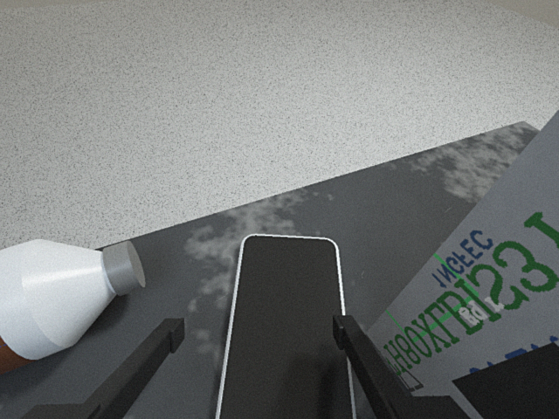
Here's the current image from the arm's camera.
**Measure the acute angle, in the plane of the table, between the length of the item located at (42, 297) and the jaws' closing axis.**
25 deg.

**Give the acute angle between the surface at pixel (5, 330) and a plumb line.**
37 deg.

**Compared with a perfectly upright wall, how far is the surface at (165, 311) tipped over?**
90 deg.

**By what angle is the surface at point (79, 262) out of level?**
34 deg.

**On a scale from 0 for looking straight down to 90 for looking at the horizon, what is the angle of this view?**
40 deg.

